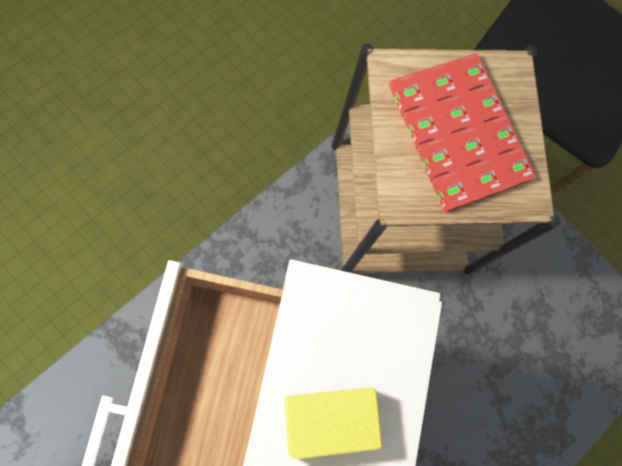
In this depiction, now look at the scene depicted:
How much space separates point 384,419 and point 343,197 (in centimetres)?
64.9

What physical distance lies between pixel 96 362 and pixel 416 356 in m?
0.689

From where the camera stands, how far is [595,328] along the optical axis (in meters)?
1.237

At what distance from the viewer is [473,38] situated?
213.4 centimetres

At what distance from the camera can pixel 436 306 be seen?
0.684 m

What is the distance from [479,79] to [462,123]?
73 mm

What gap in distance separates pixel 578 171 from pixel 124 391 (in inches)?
47.76

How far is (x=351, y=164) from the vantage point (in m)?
1.265

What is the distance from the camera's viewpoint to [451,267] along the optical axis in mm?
1233

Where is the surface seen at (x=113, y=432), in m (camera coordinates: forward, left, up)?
(1.125, 0.339, -0.343)

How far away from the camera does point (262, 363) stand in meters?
0.753

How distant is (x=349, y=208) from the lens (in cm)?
124.4

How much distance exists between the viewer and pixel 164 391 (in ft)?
2.418

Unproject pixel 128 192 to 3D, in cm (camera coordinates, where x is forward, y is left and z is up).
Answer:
(191.6, 53.4, 11.8)

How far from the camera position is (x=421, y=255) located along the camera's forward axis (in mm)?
1233

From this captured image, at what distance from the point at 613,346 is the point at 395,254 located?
0.463 metres

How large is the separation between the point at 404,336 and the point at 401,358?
2.3 cm

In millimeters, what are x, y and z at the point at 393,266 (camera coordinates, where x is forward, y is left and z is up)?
(1224, -158, -64)
